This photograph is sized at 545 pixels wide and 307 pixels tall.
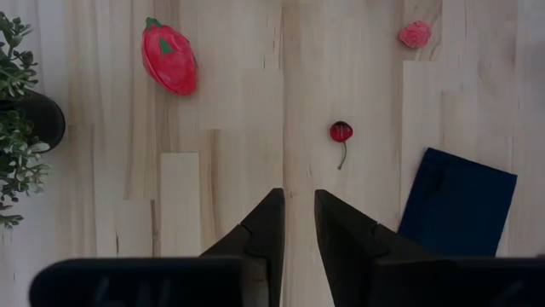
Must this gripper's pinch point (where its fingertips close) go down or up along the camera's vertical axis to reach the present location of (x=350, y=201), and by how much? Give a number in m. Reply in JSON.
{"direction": "down", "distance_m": 0.034}

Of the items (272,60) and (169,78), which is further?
(272,60)

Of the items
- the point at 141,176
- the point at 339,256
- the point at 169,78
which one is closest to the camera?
the point at 339,256

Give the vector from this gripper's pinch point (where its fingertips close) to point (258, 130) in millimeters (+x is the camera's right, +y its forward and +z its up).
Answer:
(-28, 198, 47)

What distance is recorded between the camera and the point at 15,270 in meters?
0.295

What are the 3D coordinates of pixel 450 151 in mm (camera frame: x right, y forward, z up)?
(209, 326, 6)

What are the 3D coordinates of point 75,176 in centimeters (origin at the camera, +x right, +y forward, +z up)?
(-21.6, 29.6, -2.1)

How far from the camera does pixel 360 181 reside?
0.320m

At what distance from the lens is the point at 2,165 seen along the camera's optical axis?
0.177 metres

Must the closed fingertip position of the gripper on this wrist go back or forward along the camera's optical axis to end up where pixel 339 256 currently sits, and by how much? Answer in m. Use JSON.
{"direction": "back", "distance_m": 0.030}

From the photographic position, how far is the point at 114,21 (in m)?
0.291

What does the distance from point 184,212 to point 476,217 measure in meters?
0.335

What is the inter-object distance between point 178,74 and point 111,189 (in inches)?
5.80

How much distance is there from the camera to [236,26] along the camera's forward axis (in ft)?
0.987

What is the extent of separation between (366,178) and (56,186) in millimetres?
343

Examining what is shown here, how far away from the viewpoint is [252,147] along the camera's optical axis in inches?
12.14

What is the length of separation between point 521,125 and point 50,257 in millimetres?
565

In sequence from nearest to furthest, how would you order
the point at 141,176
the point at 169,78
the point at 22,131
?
the point at 22,131 < the point at 169,78 < the point at 141,176

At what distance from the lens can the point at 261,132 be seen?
1.012ft

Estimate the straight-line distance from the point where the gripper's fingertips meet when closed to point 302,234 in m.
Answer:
0.221

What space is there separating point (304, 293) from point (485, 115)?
303mm

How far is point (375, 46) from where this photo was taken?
314 mm

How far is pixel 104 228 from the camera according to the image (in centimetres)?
30.0

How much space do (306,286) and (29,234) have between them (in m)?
0.311

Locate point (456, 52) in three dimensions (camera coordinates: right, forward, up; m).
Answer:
(0.214, 0.321, 0.122)

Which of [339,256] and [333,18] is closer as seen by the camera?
[339,256]

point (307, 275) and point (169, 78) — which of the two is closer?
point (169, 78)
